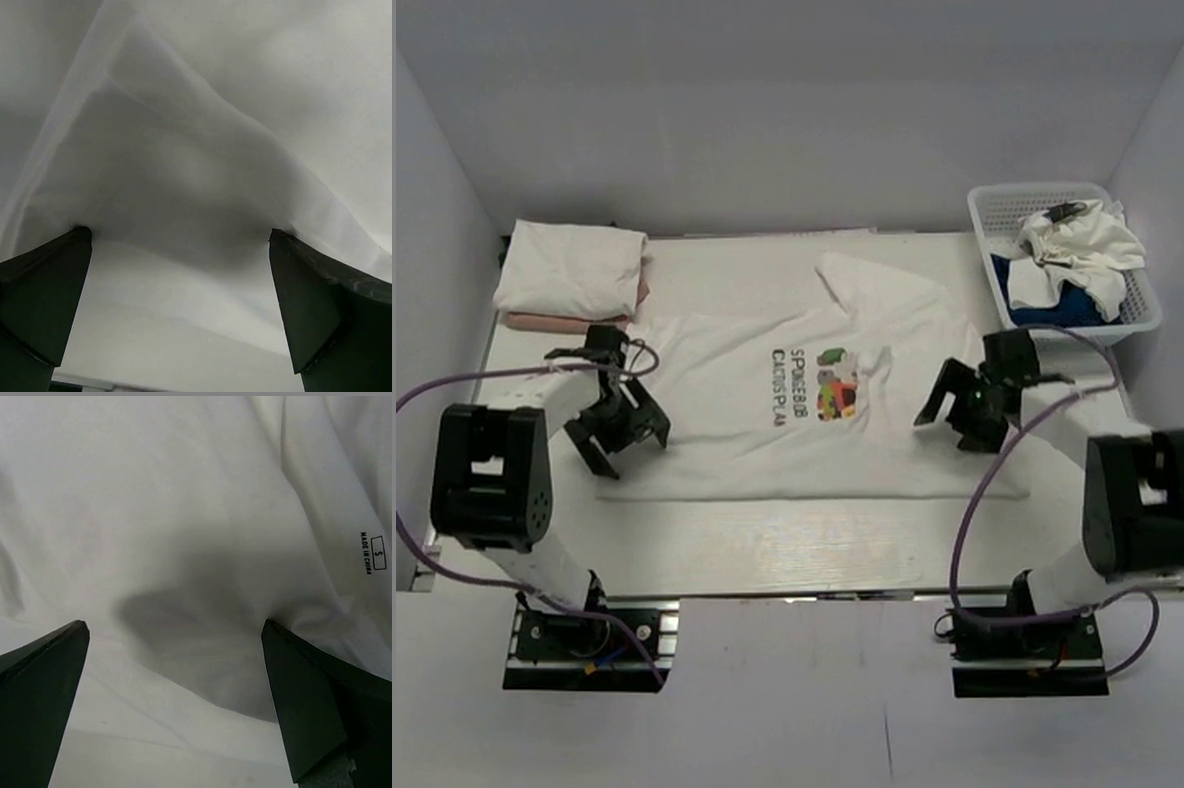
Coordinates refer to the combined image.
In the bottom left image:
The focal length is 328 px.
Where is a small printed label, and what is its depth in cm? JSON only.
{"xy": [374, 551], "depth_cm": 11.3}
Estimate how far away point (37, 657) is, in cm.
10.0
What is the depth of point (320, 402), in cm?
9.9
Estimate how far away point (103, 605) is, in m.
0.17
